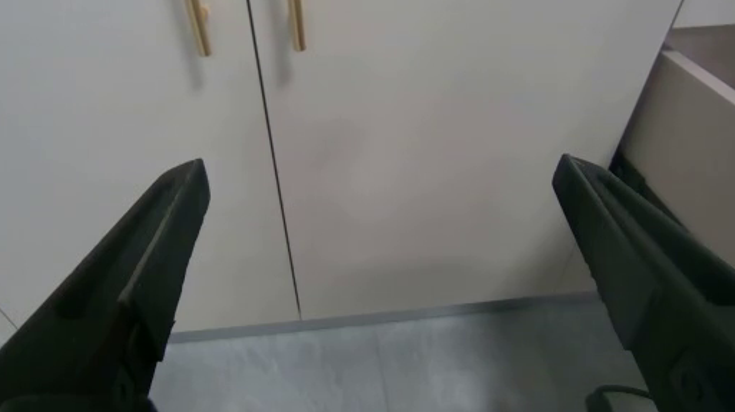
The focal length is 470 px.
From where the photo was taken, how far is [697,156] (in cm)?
47.9

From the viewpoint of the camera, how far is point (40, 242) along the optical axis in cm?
50.7

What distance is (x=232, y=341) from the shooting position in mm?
808

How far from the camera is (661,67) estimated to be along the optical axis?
50.7 cm

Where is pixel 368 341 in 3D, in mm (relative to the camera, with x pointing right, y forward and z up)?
(2, 825, -237)

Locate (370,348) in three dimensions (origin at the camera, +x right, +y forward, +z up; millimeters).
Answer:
(4, 814, -246)

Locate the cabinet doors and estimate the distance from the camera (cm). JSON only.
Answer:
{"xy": [367, 118], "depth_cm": 47.3}

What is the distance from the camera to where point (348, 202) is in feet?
1.806

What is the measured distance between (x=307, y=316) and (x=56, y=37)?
1.586ft

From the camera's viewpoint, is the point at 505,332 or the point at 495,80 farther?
the point at 505,332

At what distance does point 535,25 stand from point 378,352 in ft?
1.907

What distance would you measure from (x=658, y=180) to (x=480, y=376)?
42.0 cm

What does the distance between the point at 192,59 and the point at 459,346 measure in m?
0.641

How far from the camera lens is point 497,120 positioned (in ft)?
1.650

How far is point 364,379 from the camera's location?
2.548 ft

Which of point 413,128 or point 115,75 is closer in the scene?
point 115,75

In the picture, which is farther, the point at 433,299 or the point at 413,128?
the point at 433,299

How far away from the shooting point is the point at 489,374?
2.575 ft
